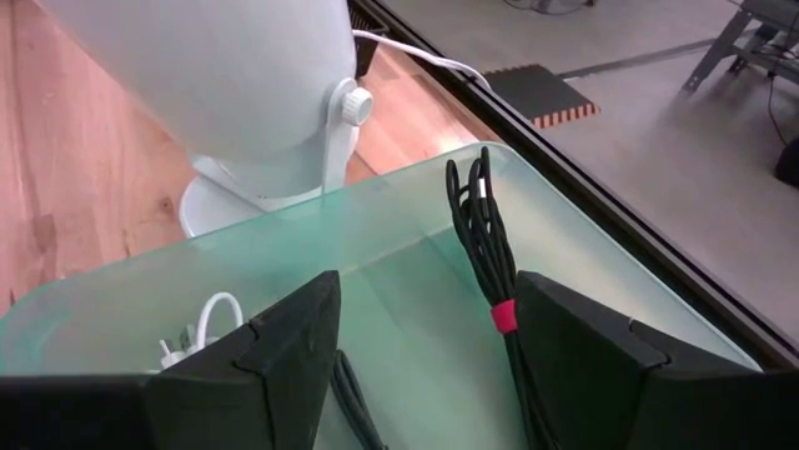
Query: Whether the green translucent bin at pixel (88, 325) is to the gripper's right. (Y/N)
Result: N
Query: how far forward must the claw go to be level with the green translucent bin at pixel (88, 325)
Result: ~0.050 meters
